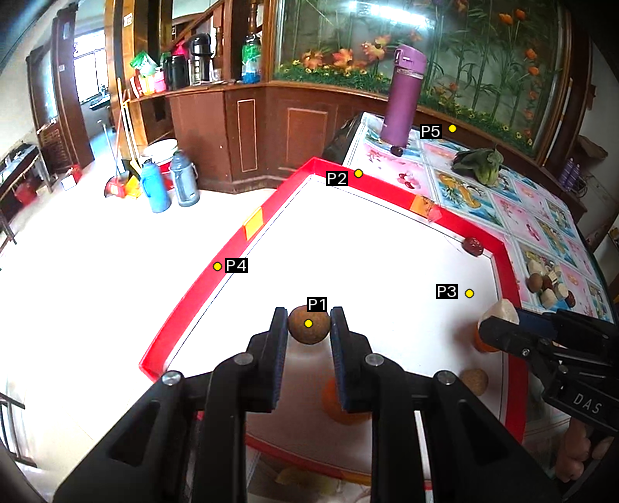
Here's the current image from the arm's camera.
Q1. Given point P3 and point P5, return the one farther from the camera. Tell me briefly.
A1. Point P5, it's more distant.

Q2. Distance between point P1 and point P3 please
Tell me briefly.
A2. I get 6.9 inches.

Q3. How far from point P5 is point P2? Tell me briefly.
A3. Straight line: 47.1 inches.

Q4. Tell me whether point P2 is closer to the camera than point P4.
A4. No

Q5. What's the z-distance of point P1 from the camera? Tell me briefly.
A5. I'd estimate 4.3 inches.

